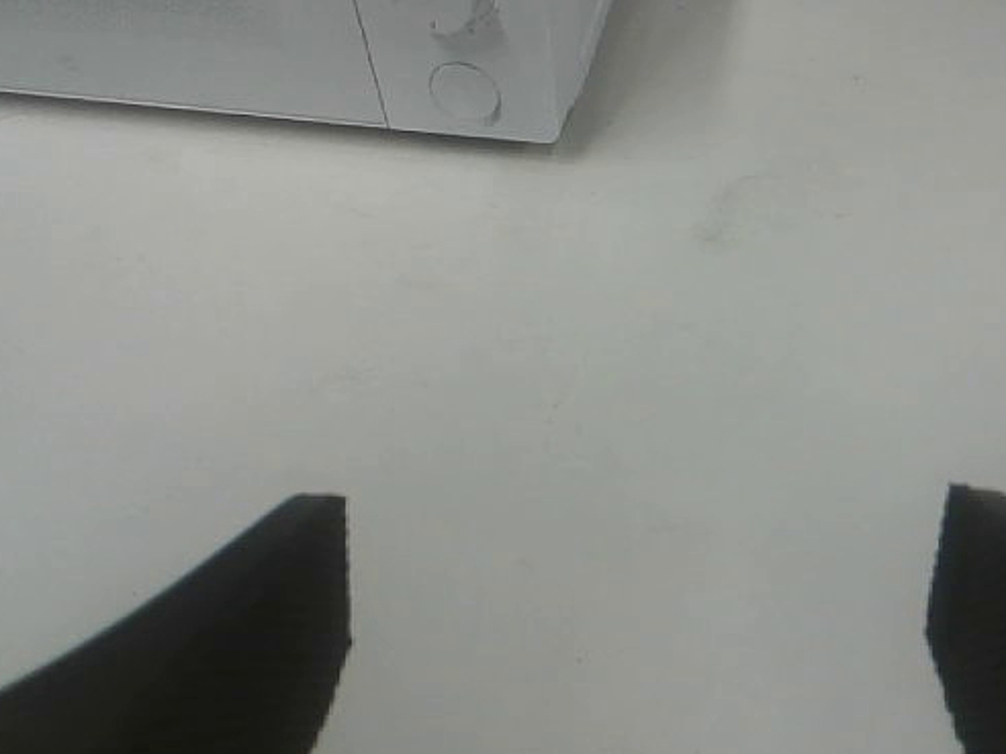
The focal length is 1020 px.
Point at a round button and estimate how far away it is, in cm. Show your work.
Location: (465, 92)
Edges: (432, 76), (498, 109)
Size in pixels = sqrt((498 - 432)^2 + (109 - 76)^2) = 74 px
Actual size ≈ 3.6 cm
Distance = focal length * actual size / size in pixels = 1020 * 3.6 / 74 = 49.6 cm
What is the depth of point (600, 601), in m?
0.375
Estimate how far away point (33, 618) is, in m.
0.377
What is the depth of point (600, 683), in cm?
35.5
